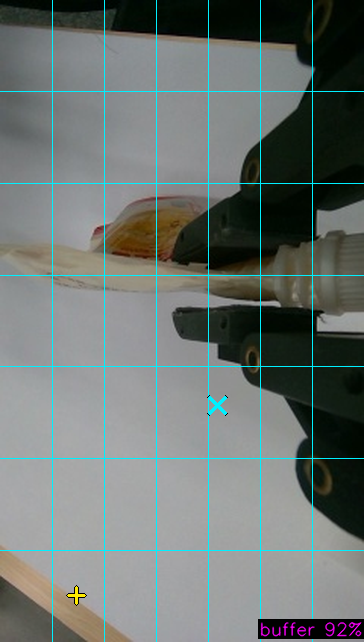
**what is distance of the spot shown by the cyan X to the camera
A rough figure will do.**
24cm.

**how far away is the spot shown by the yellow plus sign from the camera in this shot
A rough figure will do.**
34cm.

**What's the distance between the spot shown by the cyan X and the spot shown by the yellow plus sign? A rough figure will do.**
28cm.

